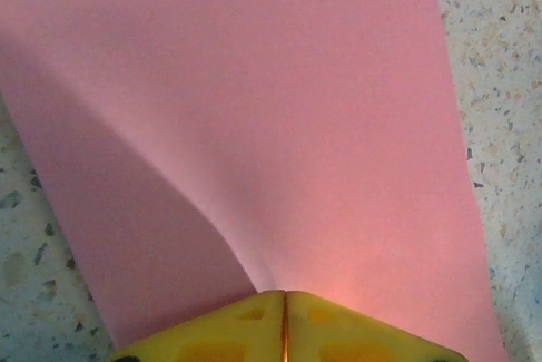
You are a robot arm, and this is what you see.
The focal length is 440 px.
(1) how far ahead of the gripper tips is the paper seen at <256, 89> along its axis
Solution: roughly 1.6 centimetres
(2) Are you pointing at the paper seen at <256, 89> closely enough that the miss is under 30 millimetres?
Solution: nope
